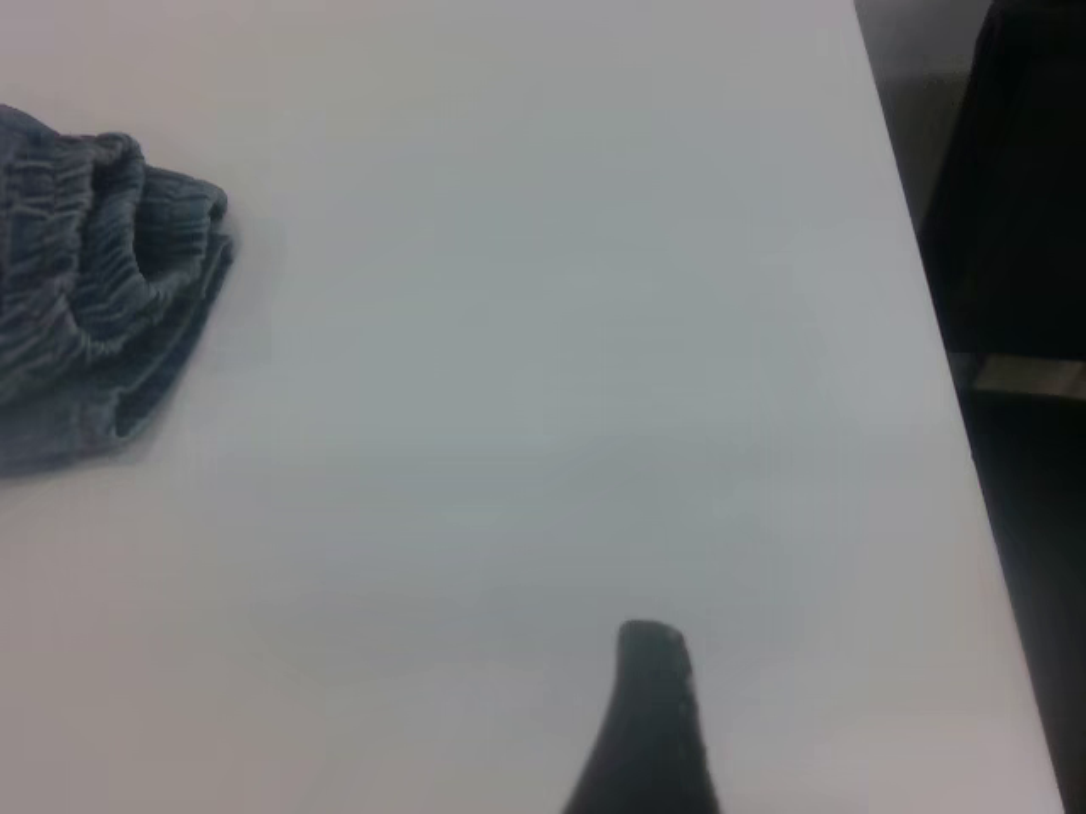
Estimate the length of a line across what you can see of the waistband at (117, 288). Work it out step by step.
Physical size ≈ 14.5 cm
Endpoints: (117, 133), (117, 450)
Size in the image = 450 - 133 = 317 px
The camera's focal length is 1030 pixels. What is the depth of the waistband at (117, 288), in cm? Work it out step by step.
Depth = focal length · physical size / size in the image = 1030 · 14.5 / 317 = 47.1 cm
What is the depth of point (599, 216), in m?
0.541
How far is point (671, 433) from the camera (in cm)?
47.0
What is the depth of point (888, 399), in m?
0.480
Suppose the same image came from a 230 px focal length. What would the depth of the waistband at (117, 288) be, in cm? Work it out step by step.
Depth = focal length · physical size / size in the image = 230 · 14.5 / 317 = 10.5 cm
